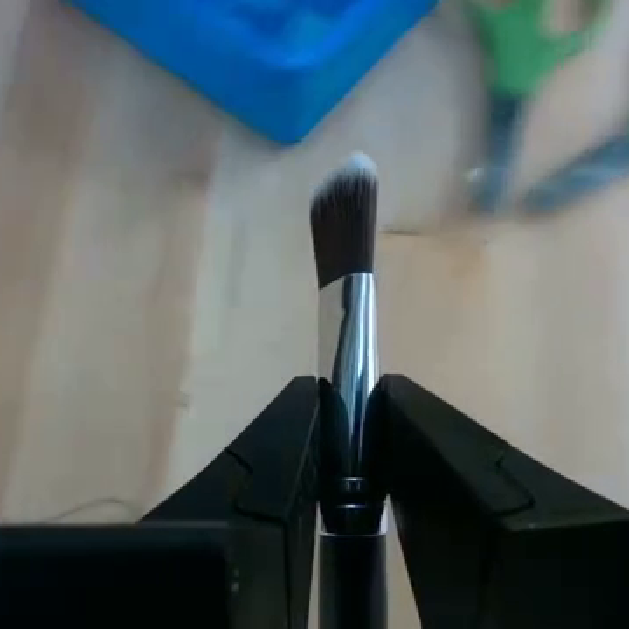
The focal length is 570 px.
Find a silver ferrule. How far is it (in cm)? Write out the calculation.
Position in the image: (346, 359)
Edge pixels: (345, 277), (352, 532)
Span in the image = √((352 - 345)² + (532 - 277)²) = 255 px
Physical span ≈ 4.4 cm
Depth = focal length × physical span / span in the image = 570 × 4.4 / 255 = 9.8 cm
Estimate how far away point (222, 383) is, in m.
0.162
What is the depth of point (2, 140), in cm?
18.9
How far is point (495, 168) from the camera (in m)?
0.183
